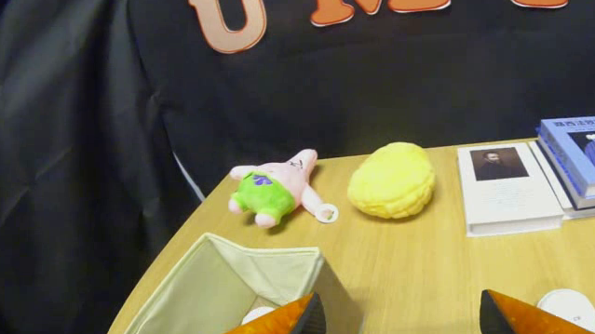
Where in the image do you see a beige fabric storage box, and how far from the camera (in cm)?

234,281, 42.2 centimeters

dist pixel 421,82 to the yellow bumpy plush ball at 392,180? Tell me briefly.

38.8 centimeters or so.

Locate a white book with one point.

506,190

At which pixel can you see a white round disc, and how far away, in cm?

570,307, 20.0 centimeters

